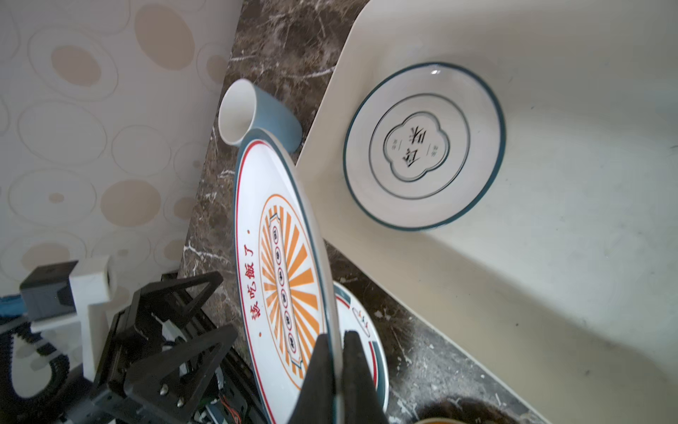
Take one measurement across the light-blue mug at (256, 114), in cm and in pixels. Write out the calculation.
Actual size ≈ 11.1 cm
Edges: (219, 110), (296, 119)
Size in pixels = √((296 − 219)² + (119 − 110)²) = 78 px
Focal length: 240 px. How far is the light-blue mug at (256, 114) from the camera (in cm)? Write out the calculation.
Distance = focal length × actual size / size in pixels = 240 × 11.1 / 78 = 34.2 cm
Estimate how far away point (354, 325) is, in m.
0.295
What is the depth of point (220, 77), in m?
0.591
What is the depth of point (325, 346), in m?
0.084
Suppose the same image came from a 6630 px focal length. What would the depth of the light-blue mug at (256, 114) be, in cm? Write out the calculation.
Distance = focal length × actual size / size in pixels = 6630 × 11.1 / 78 = 943.5 cm
